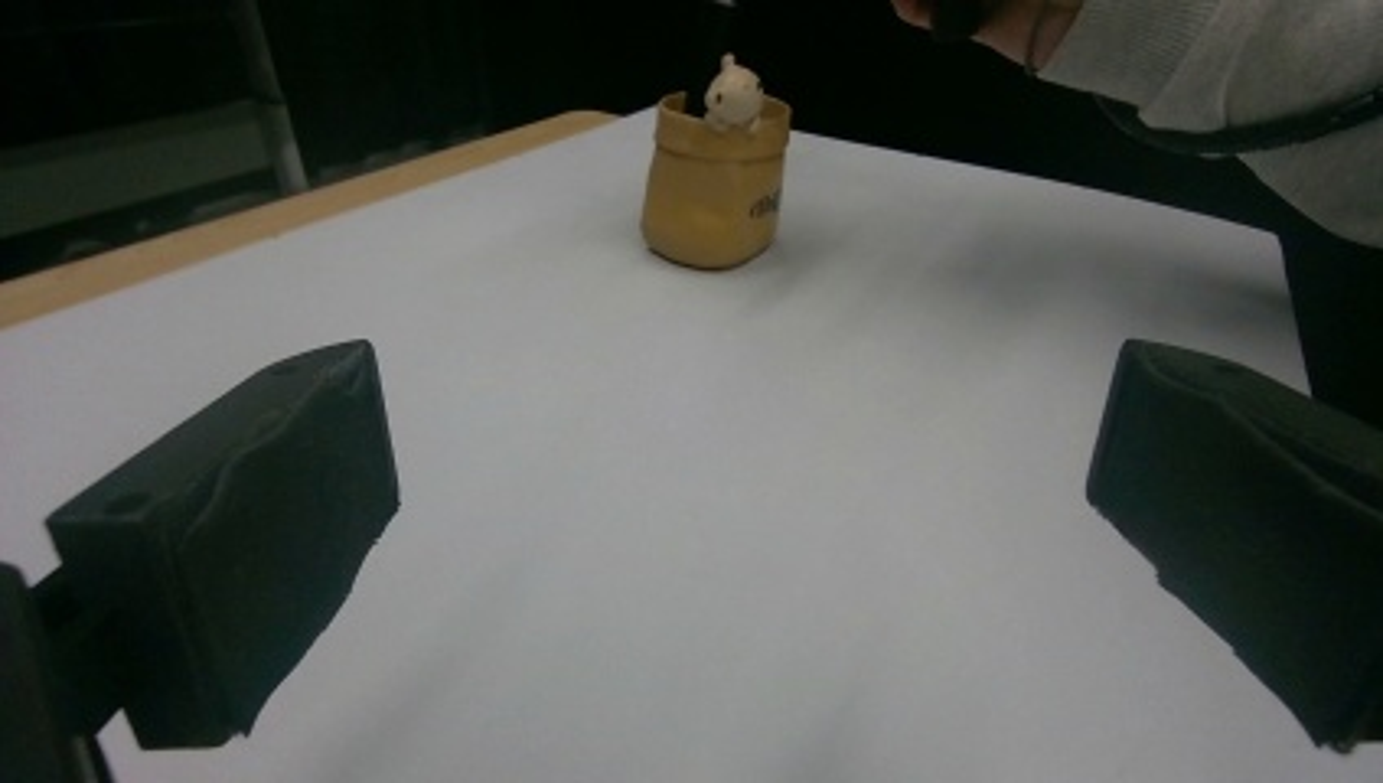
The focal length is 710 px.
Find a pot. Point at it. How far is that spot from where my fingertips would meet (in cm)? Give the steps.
Where the fingertips would meet: at (755, 404), depth ≈ 11.2 cm
Pot: at (712, 181), depth ≈ 36.5 cm
Forward = object depth − fingertip depth = 36.5 − 11.2 = 25.3 cm
Right of the fingertips ≈ 0.1 cm
Down from the fingertips ≈ -11.1 cm
Total distance = √(forward² + right² + down²) = √(25.3² + 0.1² + (-11.1)²) = 27.6 cm
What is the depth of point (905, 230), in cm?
46.1
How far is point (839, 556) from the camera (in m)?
0.227
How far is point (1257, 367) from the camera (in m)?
0.340
